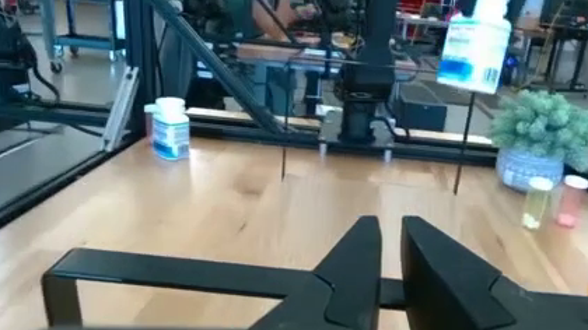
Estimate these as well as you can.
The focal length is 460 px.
Question: If I drew a straight line from the spot at pixel (231, 55) to the spot at pixel (13, 174), how long would it be?
[A] 67.4 cm [B] 282.1 cm [C] 137.9 cm
Answer: C

Question: If I drew a straight line from the spot at pixel (553, 102) to the spot at pixel (420, 197), how long would it be?
[A] 23.3 cm [B] 111.9 cm [C] 51.1 cm [D] 10.7 cm
Answer: A

Question: If I drew a straight line from the spot at pixel (413, 188) to the spot at pixel (559, 45), how long would it be?
[A] 205.4 cm [B] 424.8 cm [C] 99.4 cm [D] 878.3 cm
Answer: B

Question: How far does the camera sit from the spot at pixel (553, 102)?
[A] 60.0 cm [B] 34.6 cm
Answer: A

Question: How far is the spot at pixel (413, 188) from me, looking through this camera?
[A] 35.2 cm [B] 63.5 cm
Answer: B

Question: Give the depth of the spot at pixel (13, 174) relative to the camera.
[A] 260.7 cm [B] 171.3 cm
Answer: A

Question: In terms of distance from the camera, does the spot at pixel (479, 231) exceed the spot at pixel (559, 45)?
[A] Yes [B] No
Answer: B

Question: From the camera, how far is the spot at pixel (231, 55)?
[A] 333.6 cm [B] 229.9 cm
Answer: B

